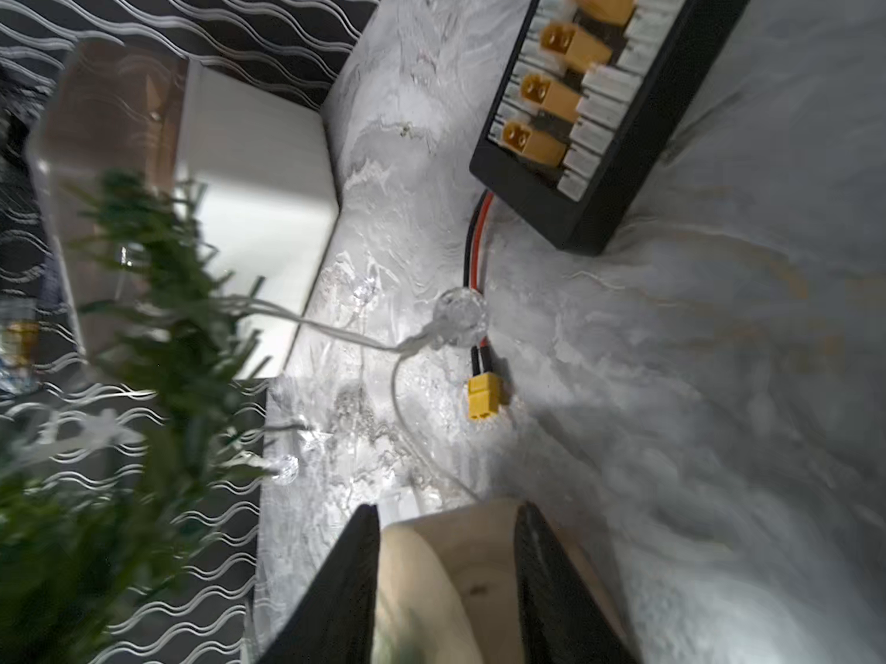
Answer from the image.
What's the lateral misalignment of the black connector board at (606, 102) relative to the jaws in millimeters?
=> right 44 mm
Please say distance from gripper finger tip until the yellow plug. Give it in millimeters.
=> 73 mm
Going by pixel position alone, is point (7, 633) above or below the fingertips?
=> below
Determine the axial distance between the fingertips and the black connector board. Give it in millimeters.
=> 65 mm
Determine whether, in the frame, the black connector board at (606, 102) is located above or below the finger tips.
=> above
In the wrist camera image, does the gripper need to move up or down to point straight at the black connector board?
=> up
